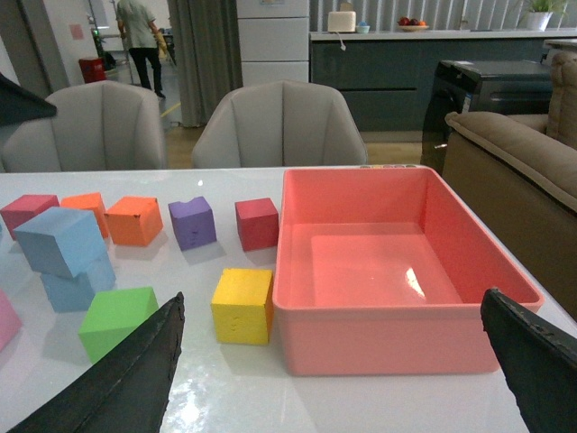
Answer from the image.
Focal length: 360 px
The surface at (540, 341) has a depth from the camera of 7.7 centimeters.
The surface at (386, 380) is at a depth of 37.2 centimeters.
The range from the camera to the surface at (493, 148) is 134.9 centimeters.
